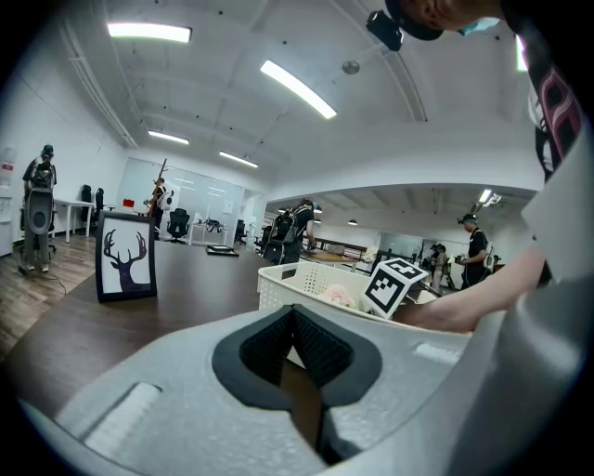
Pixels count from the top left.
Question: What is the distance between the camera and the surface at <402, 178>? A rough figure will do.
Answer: 190 cm.

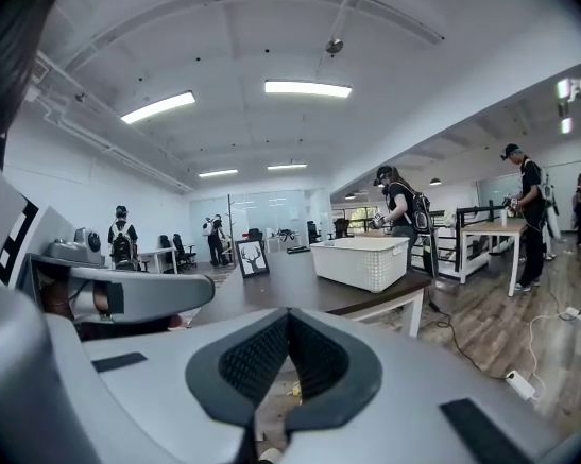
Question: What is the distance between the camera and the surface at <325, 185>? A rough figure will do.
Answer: 566 cm.

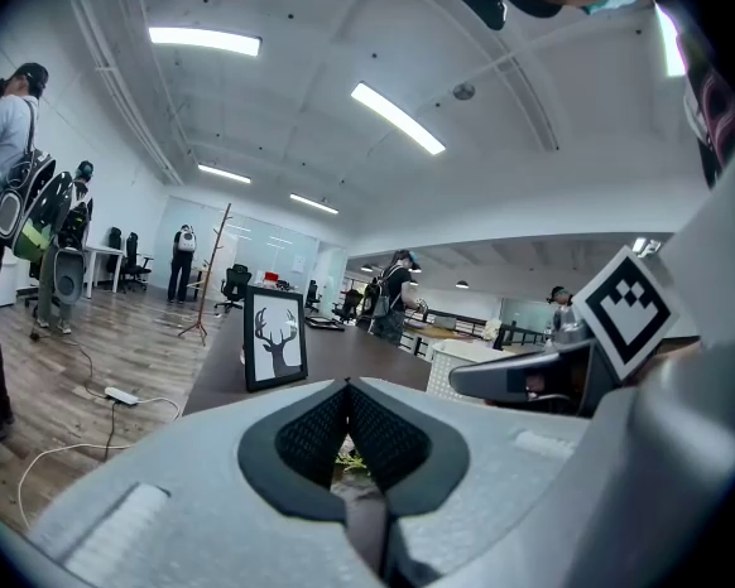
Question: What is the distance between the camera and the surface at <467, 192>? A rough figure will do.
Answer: 277 cm.

